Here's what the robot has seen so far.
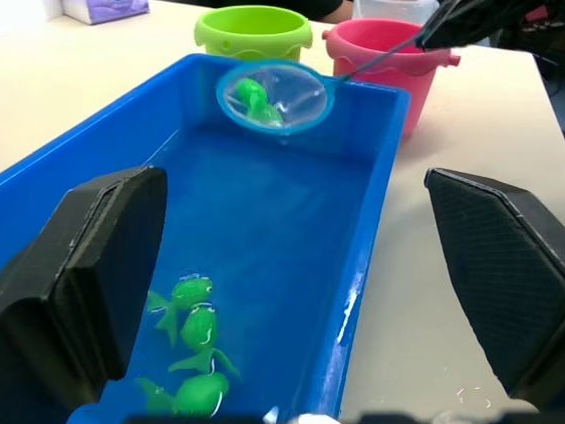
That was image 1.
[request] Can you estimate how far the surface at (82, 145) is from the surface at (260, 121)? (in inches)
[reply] Approximately 4.8 inches.
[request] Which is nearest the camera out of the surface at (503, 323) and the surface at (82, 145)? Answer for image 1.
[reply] The surface at (503, 323).
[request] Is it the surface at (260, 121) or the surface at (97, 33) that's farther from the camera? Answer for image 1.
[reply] The surface at (97, 33), I'd say.
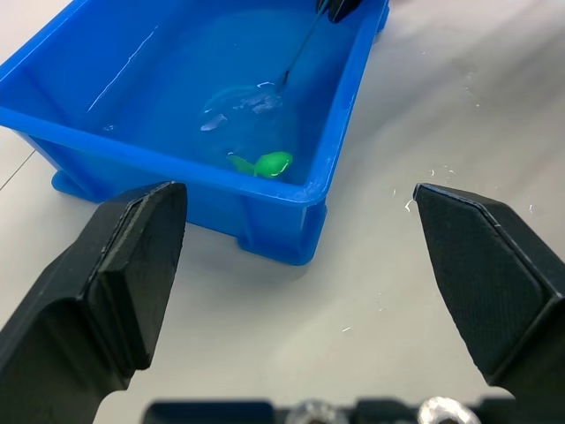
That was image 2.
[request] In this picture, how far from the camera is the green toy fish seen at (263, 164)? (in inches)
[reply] 9.1 inches from the camera.
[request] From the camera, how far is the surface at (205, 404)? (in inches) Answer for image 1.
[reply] Depth: 6.9 inches.
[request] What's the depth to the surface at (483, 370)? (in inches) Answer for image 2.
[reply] I'd estimate 2.7 inches.
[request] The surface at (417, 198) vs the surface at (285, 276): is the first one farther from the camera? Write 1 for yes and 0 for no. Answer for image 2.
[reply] 0
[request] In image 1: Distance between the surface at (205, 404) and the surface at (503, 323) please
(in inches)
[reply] Roughly 5.6 inches.
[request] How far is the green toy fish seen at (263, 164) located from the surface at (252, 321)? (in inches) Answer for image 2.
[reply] About 3.9 inches, straight-line.
